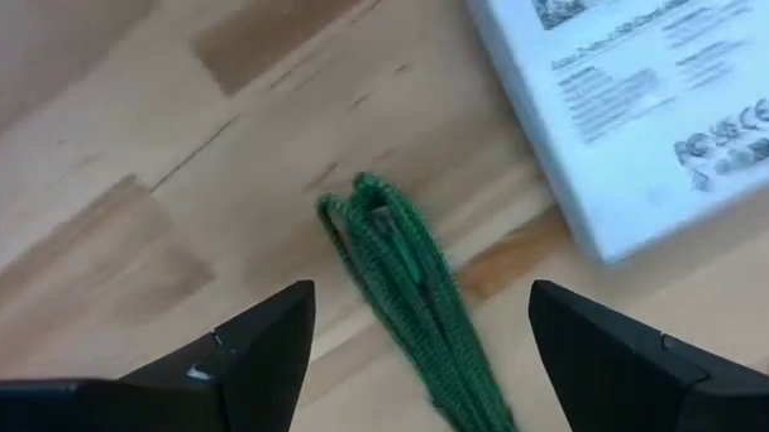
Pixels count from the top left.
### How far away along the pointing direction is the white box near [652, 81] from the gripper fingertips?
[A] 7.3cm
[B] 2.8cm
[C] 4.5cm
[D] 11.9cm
[B]

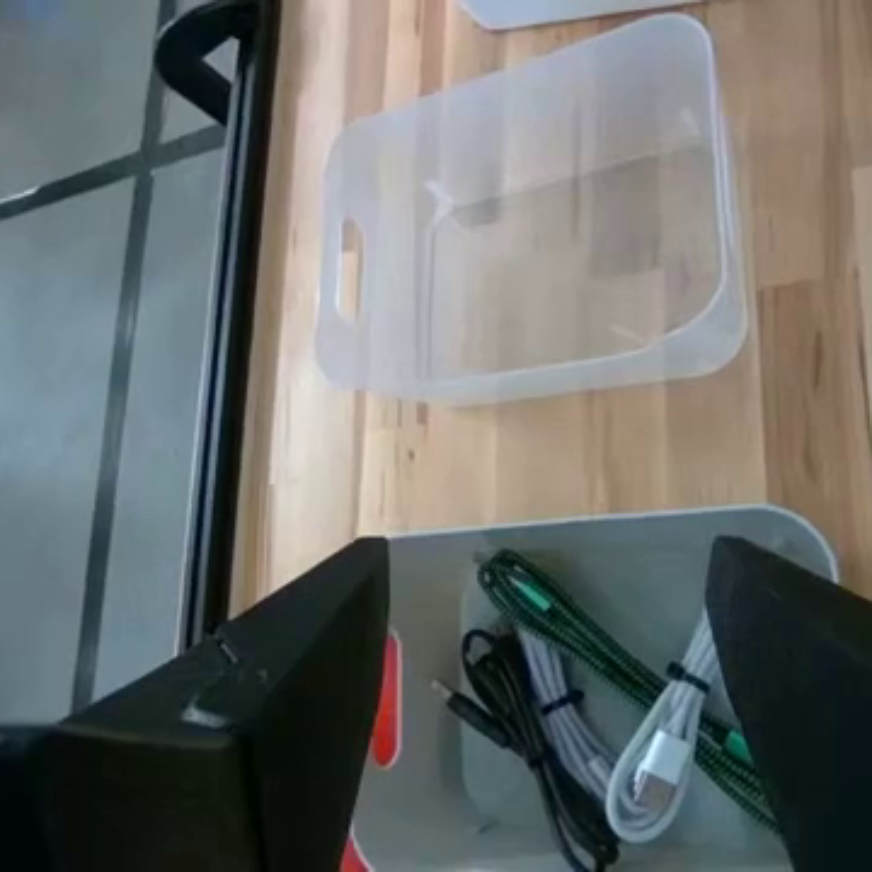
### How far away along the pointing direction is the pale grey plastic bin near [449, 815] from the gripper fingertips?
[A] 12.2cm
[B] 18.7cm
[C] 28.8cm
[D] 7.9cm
[B]

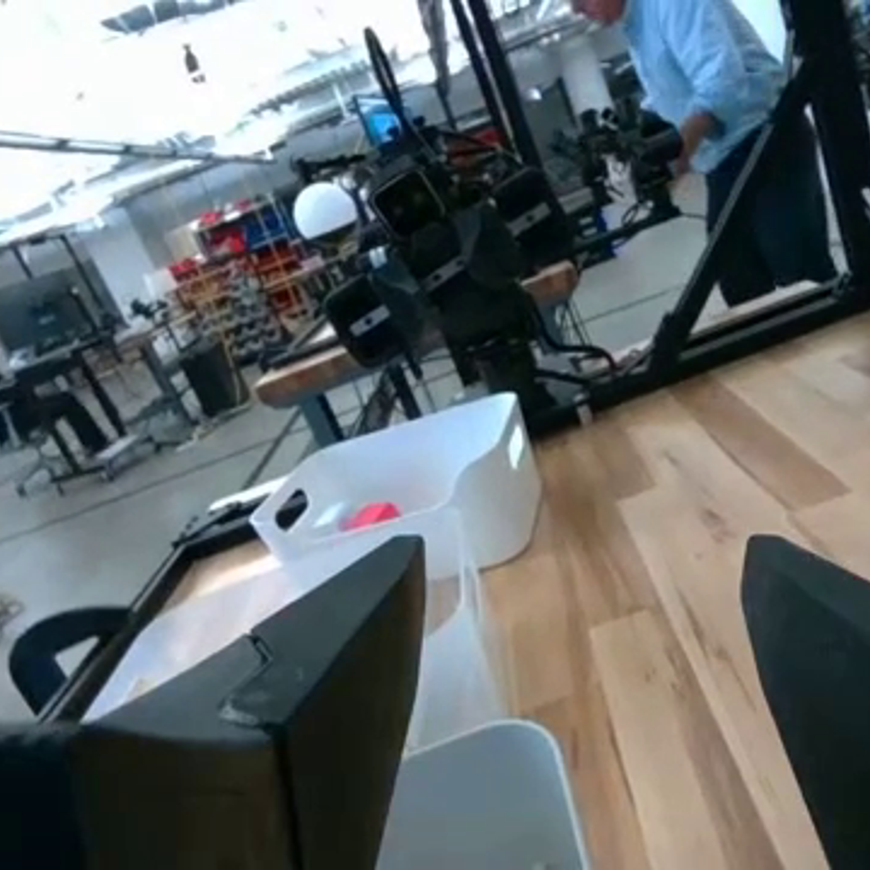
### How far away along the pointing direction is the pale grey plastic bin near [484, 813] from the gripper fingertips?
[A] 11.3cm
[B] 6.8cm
[A]

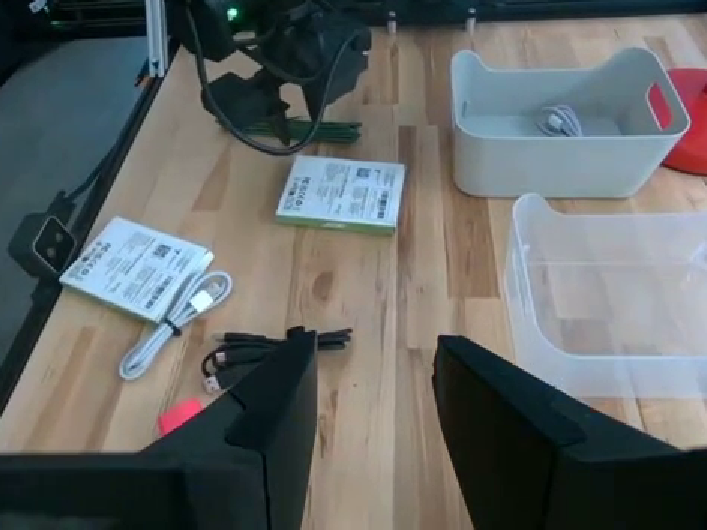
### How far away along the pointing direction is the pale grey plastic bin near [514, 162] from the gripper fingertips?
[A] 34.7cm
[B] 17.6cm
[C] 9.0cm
[A]

